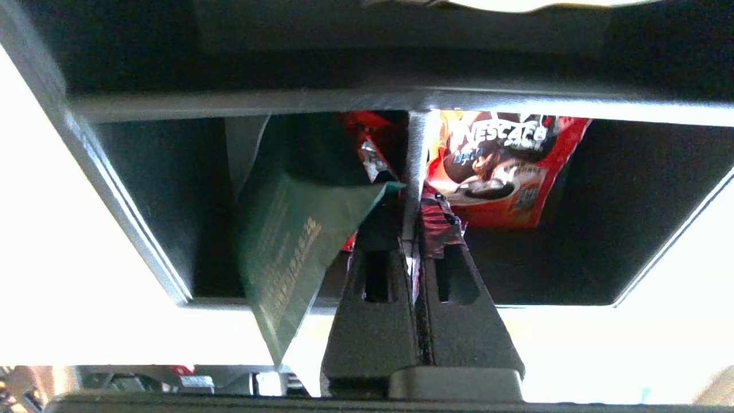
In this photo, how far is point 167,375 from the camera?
0.484m

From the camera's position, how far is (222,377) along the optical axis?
1.573 feet
